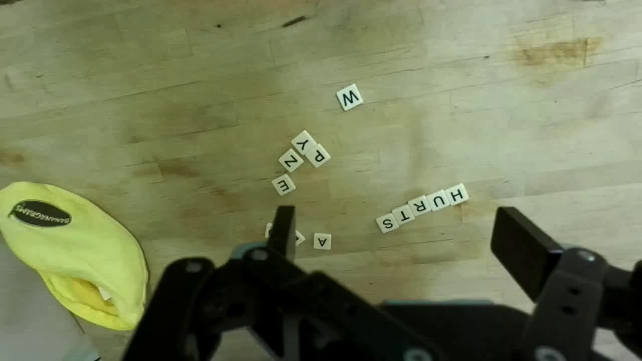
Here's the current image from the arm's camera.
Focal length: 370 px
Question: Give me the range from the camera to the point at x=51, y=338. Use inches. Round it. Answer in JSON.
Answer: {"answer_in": 19}

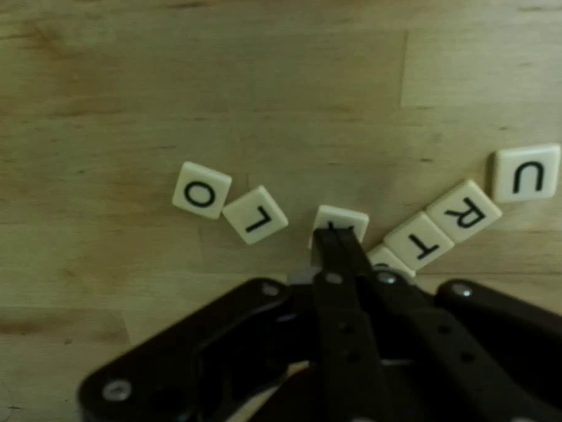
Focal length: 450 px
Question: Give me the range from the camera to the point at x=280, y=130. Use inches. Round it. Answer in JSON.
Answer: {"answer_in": 6}

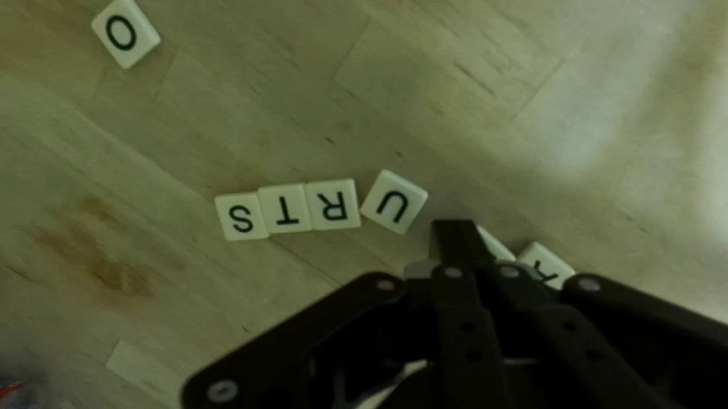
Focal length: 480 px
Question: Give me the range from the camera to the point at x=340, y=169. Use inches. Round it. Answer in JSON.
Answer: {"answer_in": 7}

